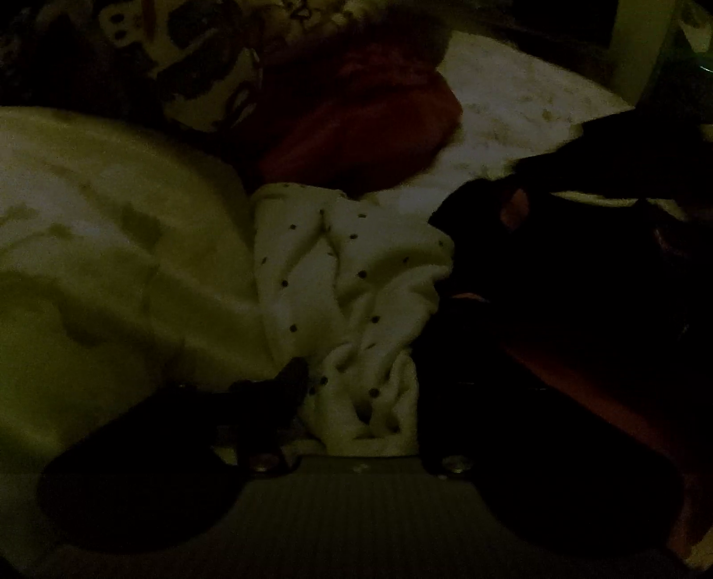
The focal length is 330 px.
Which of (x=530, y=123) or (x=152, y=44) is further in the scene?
(x=530, y=123)

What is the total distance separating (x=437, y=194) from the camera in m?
0.317

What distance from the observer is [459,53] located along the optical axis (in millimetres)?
578

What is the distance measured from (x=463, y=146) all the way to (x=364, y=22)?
19.2cm

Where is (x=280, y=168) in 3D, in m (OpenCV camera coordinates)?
(-0.066, -0.104, 0.263)

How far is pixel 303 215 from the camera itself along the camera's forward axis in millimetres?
211

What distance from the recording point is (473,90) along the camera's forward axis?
481 millimetres

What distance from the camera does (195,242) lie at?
144 millimetres

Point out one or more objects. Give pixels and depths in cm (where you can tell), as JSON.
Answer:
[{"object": "pale bedsheet", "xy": [111, 249]}, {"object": "patterned cushion", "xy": [200, 89], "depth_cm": 16.4}]

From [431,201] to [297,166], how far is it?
0.132 meters

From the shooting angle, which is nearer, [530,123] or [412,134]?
[412,134]

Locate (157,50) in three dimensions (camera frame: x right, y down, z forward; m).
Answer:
(-0.117, -0.140, 0.128)

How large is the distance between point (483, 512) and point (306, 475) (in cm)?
3.8

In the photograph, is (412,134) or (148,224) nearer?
(148,224)

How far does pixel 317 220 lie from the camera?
0.678 ft

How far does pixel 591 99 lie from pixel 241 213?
0.728m

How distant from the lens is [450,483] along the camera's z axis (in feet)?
0.201

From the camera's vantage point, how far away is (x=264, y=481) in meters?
0.062
